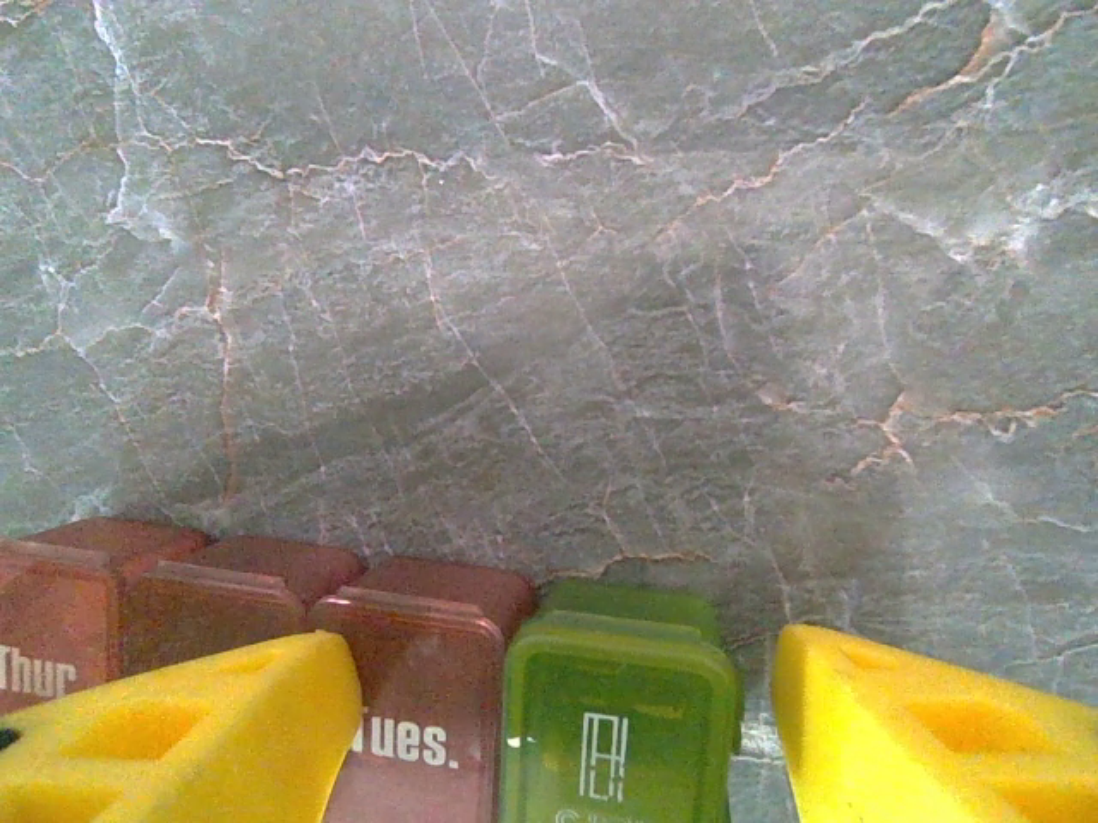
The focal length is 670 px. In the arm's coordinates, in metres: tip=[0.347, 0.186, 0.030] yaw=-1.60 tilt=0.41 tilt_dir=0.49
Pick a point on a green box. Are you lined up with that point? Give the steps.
Green box: pixel (623, 693)
Where the gripper would land: (558, 658)
Error right in the image ≈ 0.010 m
Error up in the image ≈ 0.000 m
Image right, in the arm's axes = (cos(yaw), sin(yaw)) = (cos(-1.60), sin(-1.60)) = (-0.029, -1.000)
Image up, in the arm's axes = (-sin(yaw), cos(yaw)) = (1.000, -0.029)
Move = error right × image right + error up × image up = 0.010 × (-0.029, -1.000) + 0.000 × (1.000, -0.029) = (0.000, -0.010) m
Target = tip + move = (0.347, 0.186) + (0.000, -0.010) = (0.347, 0.176) m
Length of the move = √(0.000² + (-0.010)²) = 0.010 m
Lined up (within 0.02 m)? 0.010 < 0.02, so yes
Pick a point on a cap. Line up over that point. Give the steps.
Cap: pixel (429, 626)
Where the gripper would land: (558, 658)
Error right in the image ≈ -0.017 m
Error up in the image ≈ 0.006 m
Image right, in the arm's axes = (cos(yaw), sin(yaw)) = (cos(-1.60), sin(-1.60)) = (-0.029, -1.000)
Image up, in the arm's axes = (-sin(yaw), cos(yaw)) = (1.000, -0.029)
Move = error right × image right + error up × image up = -0.017 × (-0.029, -1.000) + 0.006 × (1.000, -0.029) = (0.006, 0.017) m
Target = tip + move = (0.347, 0.186) + (0.006, 0.017) = (0.353, 0.203) m
Length of the move = √(0.006² + 0.017²) = 0.018 m
Lined up before moving (within 0.02 m)? 0.018 < 0.02, so yes
